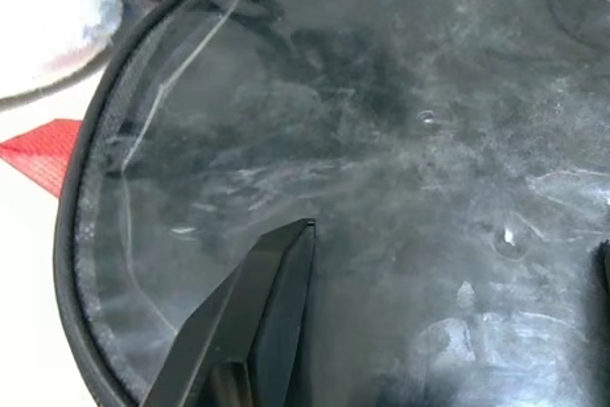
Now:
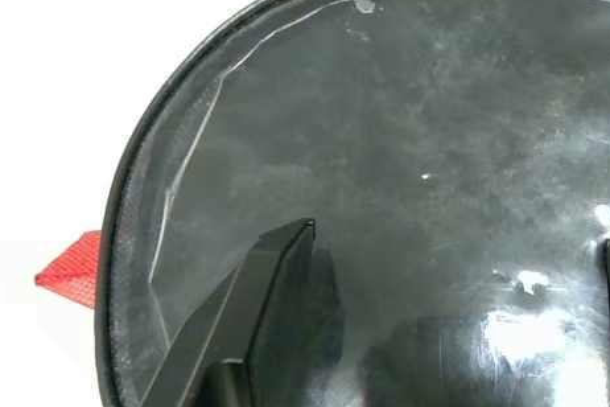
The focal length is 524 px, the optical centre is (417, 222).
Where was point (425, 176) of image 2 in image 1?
[427, 120]
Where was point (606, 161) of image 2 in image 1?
[600, 139]
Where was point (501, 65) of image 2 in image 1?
[514, 38]
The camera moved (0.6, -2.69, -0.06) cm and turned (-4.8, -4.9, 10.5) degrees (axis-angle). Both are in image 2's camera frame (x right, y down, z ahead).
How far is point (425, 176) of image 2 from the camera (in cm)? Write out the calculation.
Match in image 1: (427, 120)
Lens distortion: small
With the camera's turn undone = (427, 120) rotated by (4.8, 4.9, -10.5) degrees = (449, 69)
Parallax in y = 69 - 176 = -107 px
Pixels from centre = 69 - 222 = -153 px
Depth = (focal length × move down - pixels from centre × move ahead) / parallax = (524 × (-2.69) - (-153) × (-0.06)) / (-107) = (-1409.56 - 9.18) / (-107) = -1418.74 / (-107) = 13.3 cm
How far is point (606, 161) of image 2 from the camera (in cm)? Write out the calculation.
Match in image 1: (600, 139)
Lens distortion: small
With the camera's turn undone = (600, 139) rotated by (4.8, 4.9, -10.5) degrees = (632, 52)
Parallax in y = 52 - 161 = -109 px
Pixels from centre = 52 - 222 = -170 px
Depth = (focal length × move down - pixels from centre × move ahead) / parallax = (524 × (-2.69) - (-170) × (-0.06)) / (-109) = (-1409.56 - 10.2) / (-109) = -1419.76 / (-109) = 13.0 cm
